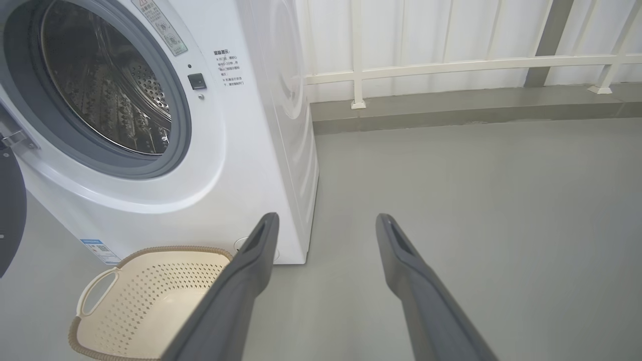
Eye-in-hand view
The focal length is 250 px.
depth to the low dark grey step at (451, 107): 104.1 cm
closest between the spot at (267, 108) and the white wall at (455, 30): the spot at (267, 108)
the spot at (122, 195) camera distance: 50.4 cm
